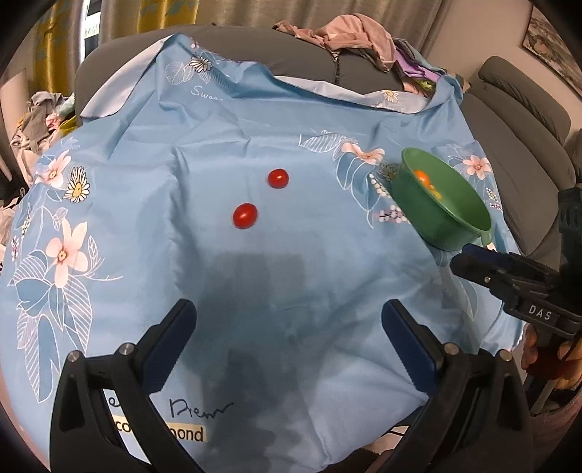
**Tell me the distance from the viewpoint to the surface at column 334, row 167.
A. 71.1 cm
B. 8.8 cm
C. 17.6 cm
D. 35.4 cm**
D

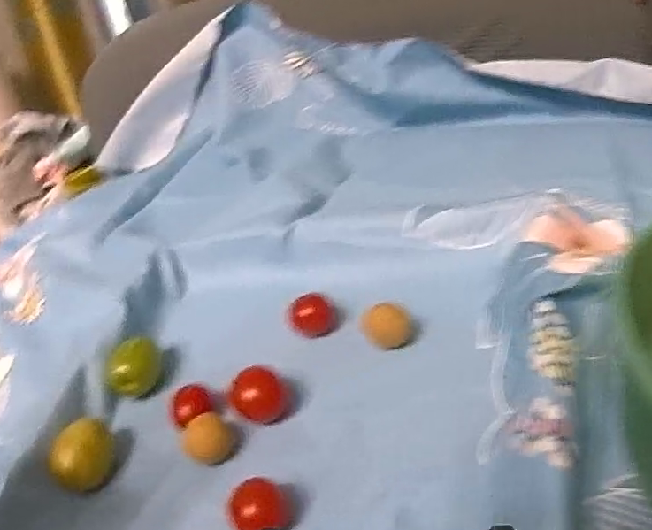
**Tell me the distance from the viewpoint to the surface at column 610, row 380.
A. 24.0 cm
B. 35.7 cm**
A

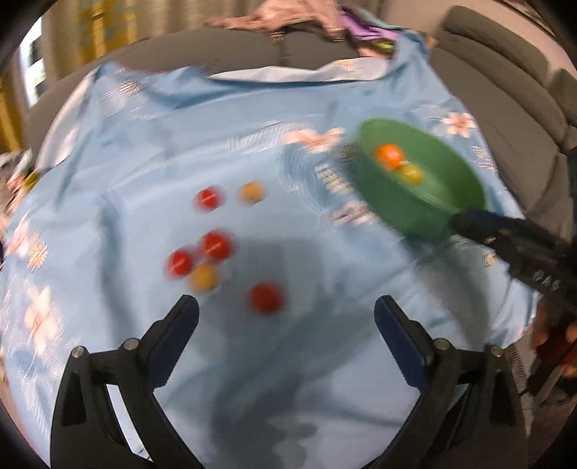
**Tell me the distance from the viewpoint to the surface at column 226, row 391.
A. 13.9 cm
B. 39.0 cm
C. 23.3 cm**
A

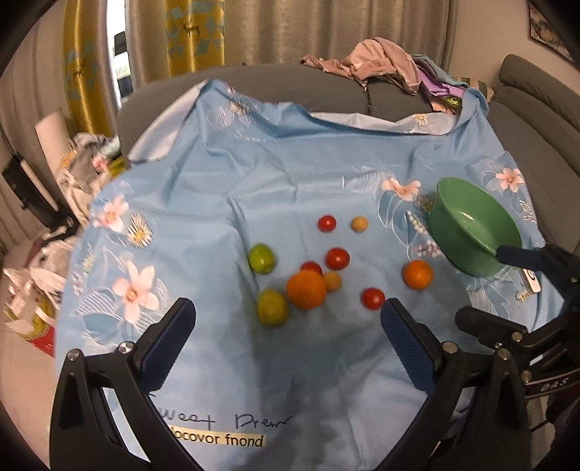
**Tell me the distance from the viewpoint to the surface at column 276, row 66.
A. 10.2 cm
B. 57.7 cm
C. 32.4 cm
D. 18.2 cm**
B

